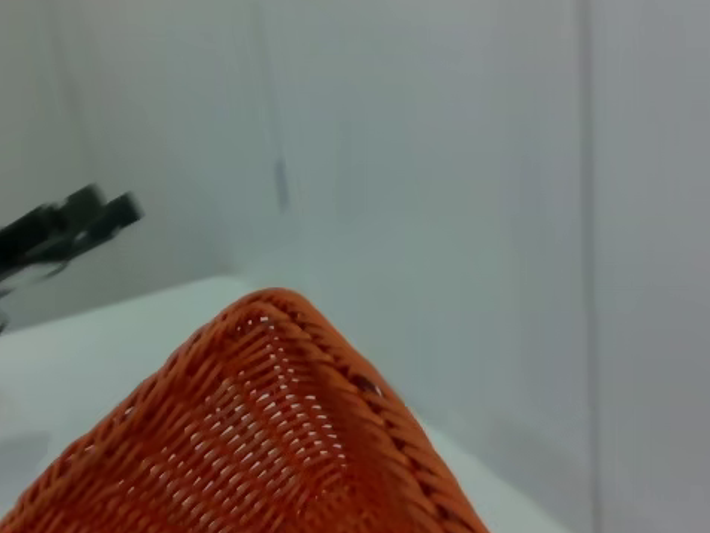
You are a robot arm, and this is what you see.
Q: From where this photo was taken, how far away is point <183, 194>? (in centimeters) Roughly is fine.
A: I'd say 111 cm.
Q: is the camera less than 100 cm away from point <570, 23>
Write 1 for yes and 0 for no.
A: 1
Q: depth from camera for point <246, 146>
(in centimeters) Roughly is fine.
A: About 86 cm.
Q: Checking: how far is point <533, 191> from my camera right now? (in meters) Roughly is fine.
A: It's 0.49 m away.
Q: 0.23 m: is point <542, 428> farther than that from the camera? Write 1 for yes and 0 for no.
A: 1
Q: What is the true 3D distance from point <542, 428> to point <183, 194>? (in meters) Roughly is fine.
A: It comes to 0.67 m.
